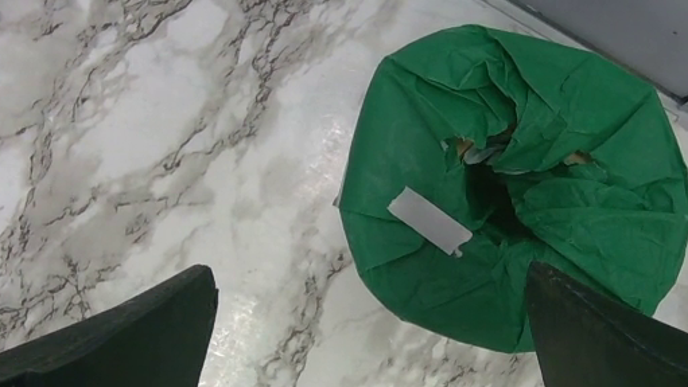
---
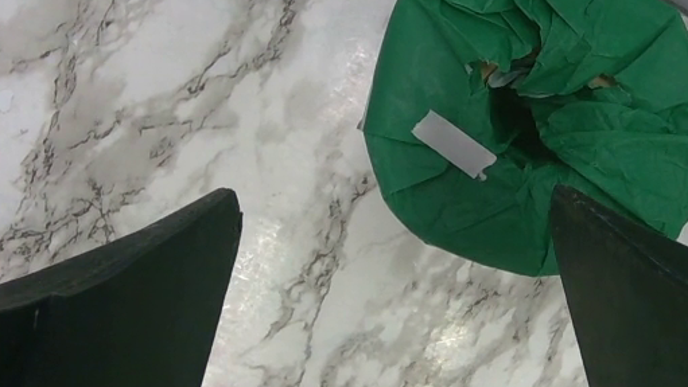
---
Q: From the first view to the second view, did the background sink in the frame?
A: no
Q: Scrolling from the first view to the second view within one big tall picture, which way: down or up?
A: down
